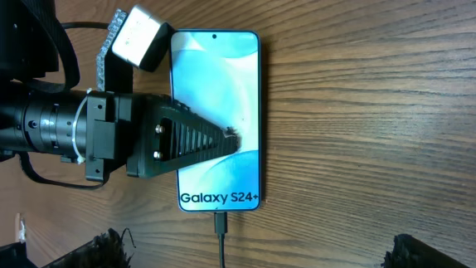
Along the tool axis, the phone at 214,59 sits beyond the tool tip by 16.8 cm.
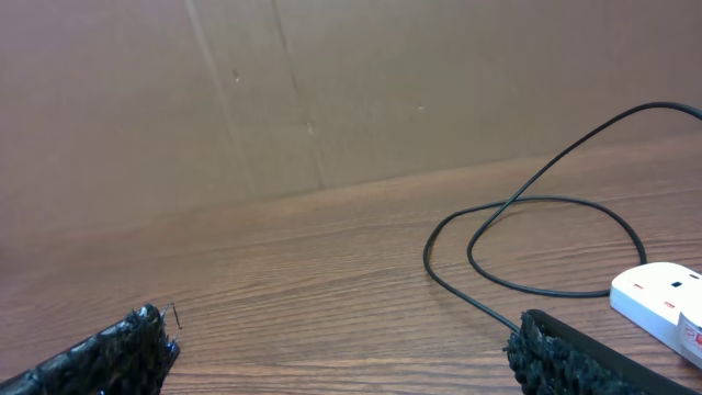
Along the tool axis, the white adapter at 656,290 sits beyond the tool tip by 14.9 cm.
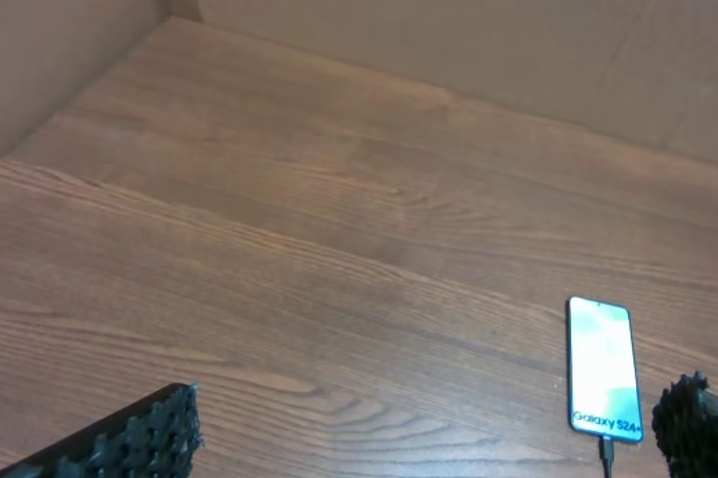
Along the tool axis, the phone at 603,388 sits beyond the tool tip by 29.5 cm.
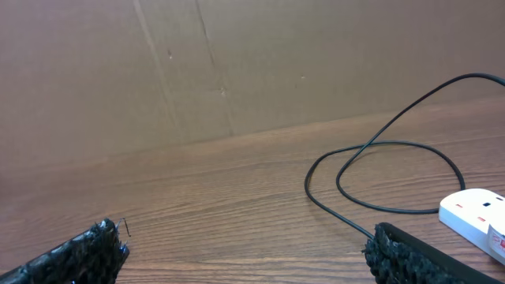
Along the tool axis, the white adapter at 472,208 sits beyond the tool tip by 14.9 cm.
